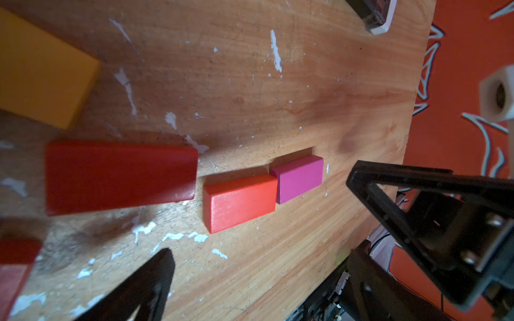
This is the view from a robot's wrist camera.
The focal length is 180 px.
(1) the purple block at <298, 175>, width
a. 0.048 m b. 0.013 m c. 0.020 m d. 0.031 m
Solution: d
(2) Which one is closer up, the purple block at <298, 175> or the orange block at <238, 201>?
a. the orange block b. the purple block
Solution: a
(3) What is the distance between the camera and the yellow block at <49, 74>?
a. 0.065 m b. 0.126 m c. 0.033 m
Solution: a
